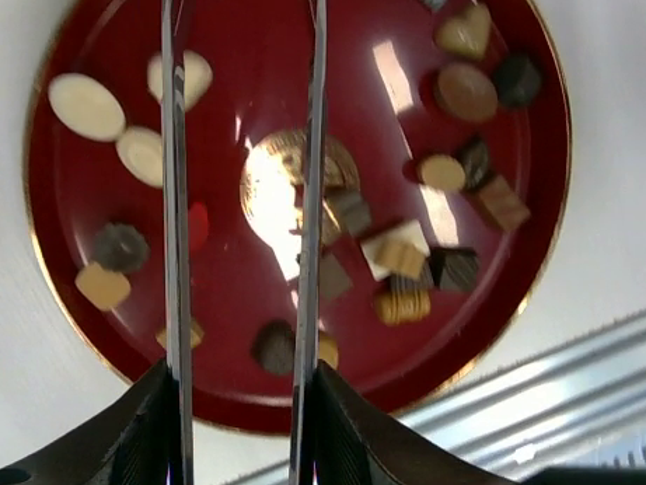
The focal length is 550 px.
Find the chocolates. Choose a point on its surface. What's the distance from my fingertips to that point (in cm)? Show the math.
Where the fingertips would meet: at (241, 373), depth ≈ 14.9 cm
Chocolates: at (463, 93), depth ≈ 29.6 cm
Forward = object depth - fingertip depth = 29.6 - 14.9 = 14.7 cm
Right of the fingertips ≈ 11.7 cm
Down from the fingertips ≈ -13.3 cm
Distance = sqrt(forward^2 + right^2 + down^2) = sqrt(14.7^2 + 11.7^2 + (-13.3)^2) = 23.0 cm
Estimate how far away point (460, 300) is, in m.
0.351
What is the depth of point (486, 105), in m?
0.298
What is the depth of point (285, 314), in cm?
34.6
